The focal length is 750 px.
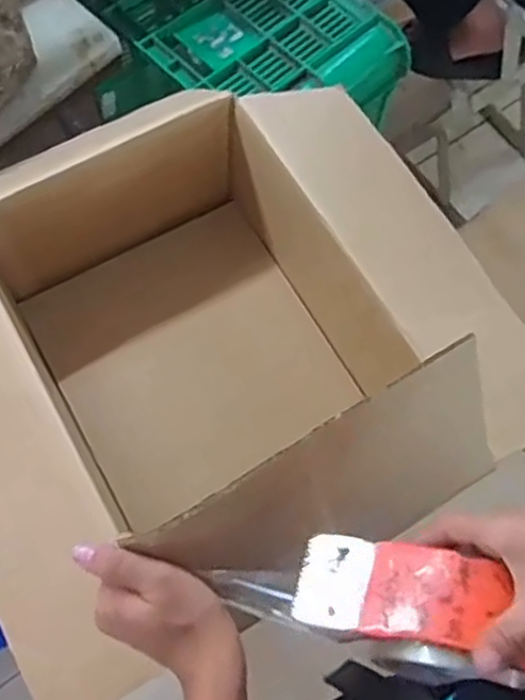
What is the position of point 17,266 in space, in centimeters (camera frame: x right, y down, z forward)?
(-27.4, -9.4, 82.6)

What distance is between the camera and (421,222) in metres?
0.763

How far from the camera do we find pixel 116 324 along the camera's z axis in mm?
974

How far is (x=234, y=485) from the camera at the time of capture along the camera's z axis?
0.497m

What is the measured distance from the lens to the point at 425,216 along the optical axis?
0.769m

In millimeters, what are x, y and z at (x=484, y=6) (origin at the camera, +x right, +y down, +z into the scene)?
(359, -561, 1219)

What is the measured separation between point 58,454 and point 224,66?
2.078 feet

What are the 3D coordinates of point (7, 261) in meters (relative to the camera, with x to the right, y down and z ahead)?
(-0.281, -0.099, 0.815)

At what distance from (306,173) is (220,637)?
43.9cm

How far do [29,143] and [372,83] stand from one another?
21.16 inches

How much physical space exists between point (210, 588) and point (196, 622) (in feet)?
0.107

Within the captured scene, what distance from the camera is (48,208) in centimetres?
79.7

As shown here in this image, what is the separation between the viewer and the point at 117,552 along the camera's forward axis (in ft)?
1.575

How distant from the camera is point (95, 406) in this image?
0.825m

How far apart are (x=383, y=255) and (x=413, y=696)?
0.397 m

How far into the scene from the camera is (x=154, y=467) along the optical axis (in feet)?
2.572

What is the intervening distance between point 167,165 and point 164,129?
4.2 centimetres

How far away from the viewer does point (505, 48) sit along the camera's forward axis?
4.048ft
